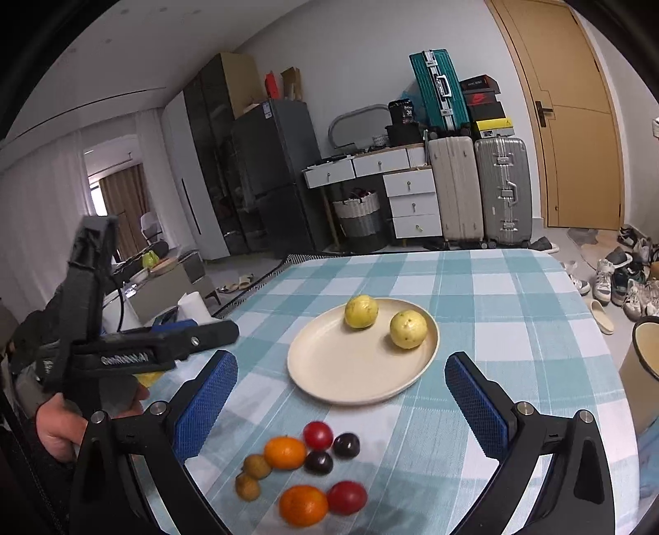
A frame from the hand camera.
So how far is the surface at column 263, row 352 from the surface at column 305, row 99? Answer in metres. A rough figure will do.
It comes to 2.46 metres.

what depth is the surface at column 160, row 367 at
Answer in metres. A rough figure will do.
It's about 0.12 metres away.

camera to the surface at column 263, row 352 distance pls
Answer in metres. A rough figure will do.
0.38 metres or so.

